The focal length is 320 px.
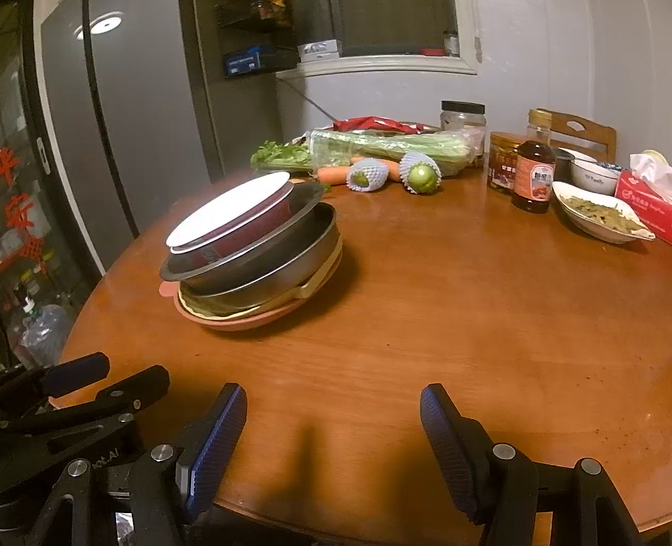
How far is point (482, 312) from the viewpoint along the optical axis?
0.780 ft

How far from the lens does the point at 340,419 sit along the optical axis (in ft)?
0.568

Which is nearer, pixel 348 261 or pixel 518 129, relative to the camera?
pixel 348 261

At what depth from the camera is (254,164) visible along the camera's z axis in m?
0.566

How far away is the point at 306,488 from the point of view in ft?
0.453

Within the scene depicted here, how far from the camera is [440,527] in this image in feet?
0.366

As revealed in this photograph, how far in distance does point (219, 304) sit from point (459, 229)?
28.4cm

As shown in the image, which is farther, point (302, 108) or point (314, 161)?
point (302, 108)

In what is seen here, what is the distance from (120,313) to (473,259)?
374 millimetres

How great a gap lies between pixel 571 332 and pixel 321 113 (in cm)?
145.6

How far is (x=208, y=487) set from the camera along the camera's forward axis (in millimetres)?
66

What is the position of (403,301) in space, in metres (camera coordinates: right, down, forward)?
(0.056, 0.023, 0.258)

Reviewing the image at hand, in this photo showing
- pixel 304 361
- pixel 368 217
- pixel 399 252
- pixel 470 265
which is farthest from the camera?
pixel 368 217

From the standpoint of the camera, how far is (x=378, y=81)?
4.112 feet

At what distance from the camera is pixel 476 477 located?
61mm

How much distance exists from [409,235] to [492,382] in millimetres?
208

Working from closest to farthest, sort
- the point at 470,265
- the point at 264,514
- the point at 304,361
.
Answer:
the point at 264,514 → the point at 304,361 → the point at 470,265

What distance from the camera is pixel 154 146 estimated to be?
2.987ft

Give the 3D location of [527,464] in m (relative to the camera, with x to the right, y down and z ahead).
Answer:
(0.051, 0.049, 0.061)

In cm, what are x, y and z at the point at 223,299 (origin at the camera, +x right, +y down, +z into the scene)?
(-7.6, 1.7, 20.3)

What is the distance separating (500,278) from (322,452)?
224mm

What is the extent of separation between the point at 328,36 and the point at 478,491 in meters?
1.650

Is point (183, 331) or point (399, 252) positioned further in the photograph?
point (399, 252)
